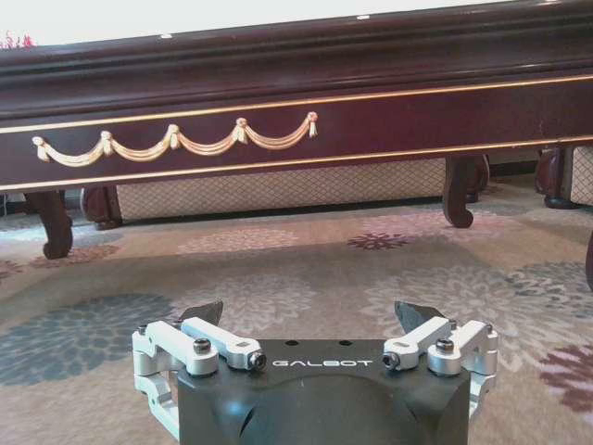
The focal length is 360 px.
### What depth would a depth sensor at the camera report for the point at column 80, row 109? No need to be exact.
56 centimeters.

### Given 30 centimeters, is the point at column 318, row 91 nearer the camera than that? Yes or no?
No.

### Estimate the camera's range to the point at column 23, row 95. No need to be exact.
55 centimeters.

### is the point at column 497, row 43 closer than 40 centimeters to the camera
Yes or no?
No.

### what is distance of the point at column 102, row 121 to the camera
No need to be exact.
57 centimeters.

### Tell me the distance from the camera to the point at column 547, row 71. No need to be exact.
55 centimeters.

